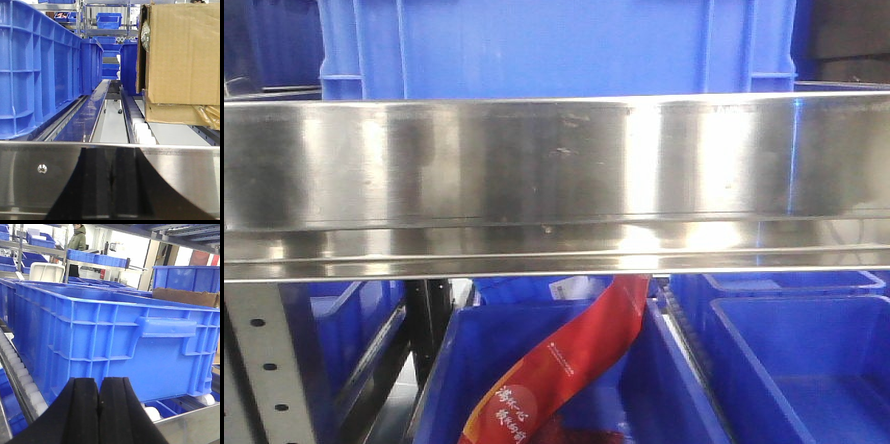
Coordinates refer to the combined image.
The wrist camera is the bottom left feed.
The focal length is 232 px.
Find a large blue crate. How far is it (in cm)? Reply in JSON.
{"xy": [109, 342], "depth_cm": 31.0}
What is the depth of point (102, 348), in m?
0.312
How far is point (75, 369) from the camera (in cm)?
30.4
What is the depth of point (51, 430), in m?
0.071
